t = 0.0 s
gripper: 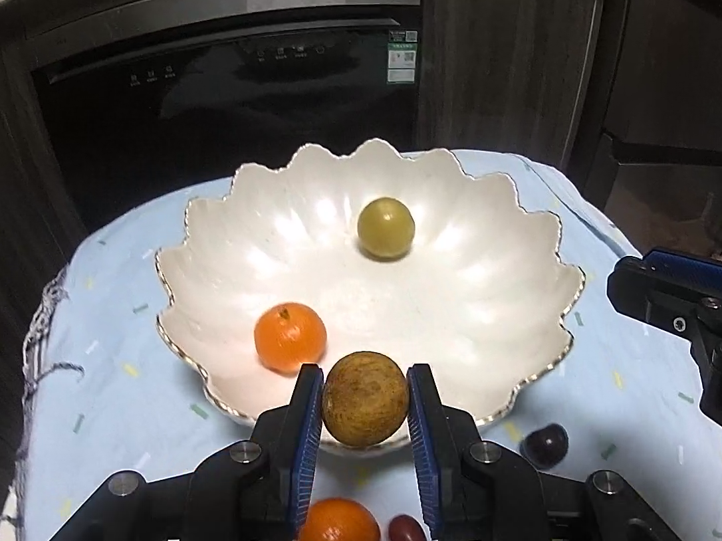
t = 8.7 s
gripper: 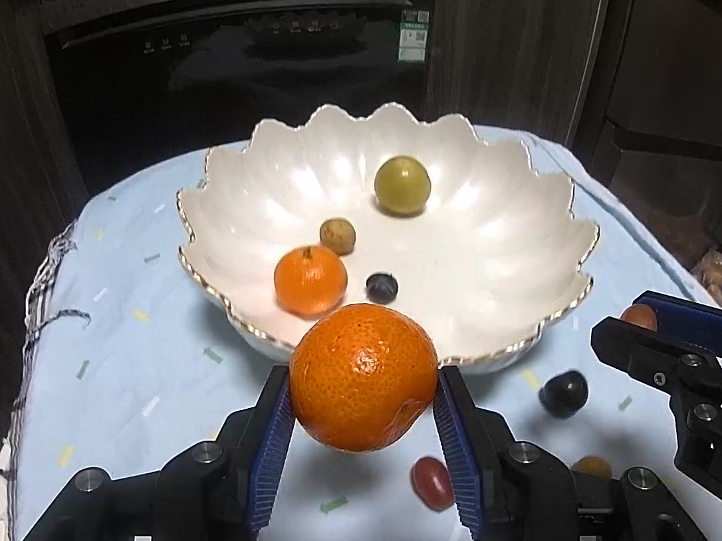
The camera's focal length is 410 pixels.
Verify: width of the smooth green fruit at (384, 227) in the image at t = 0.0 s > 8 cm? no
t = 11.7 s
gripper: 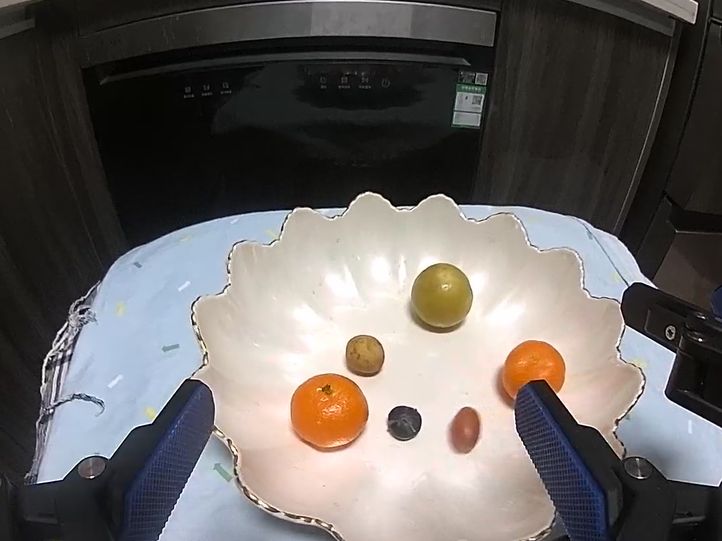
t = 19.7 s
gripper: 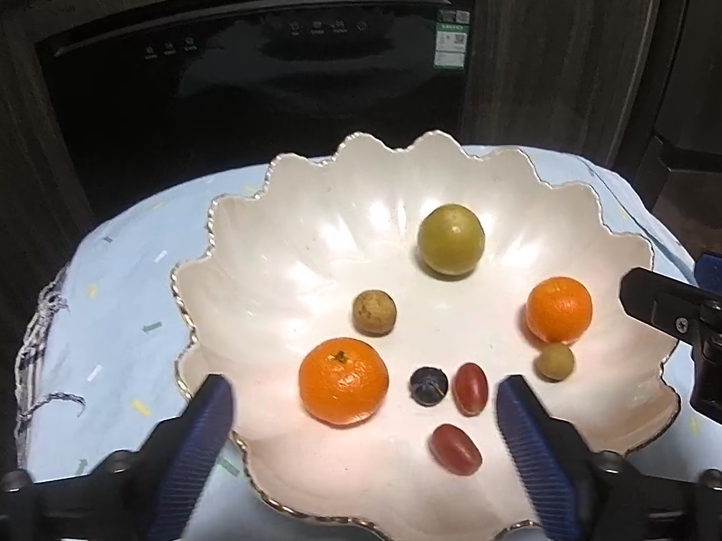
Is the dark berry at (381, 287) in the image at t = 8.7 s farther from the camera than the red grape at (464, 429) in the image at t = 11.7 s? yes
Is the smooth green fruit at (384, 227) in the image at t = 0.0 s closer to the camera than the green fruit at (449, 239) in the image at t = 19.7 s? no
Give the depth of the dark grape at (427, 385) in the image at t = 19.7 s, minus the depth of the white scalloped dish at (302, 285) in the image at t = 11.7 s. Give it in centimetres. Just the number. -10.2
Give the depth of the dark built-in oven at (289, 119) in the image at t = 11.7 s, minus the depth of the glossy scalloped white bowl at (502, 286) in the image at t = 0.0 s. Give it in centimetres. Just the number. 22.7
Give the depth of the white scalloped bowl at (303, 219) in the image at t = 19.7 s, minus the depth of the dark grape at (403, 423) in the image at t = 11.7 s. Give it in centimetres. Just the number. 4.5
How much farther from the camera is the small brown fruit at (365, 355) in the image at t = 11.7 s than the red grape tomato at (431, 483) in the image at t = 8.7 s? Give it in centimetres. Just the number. 8.9
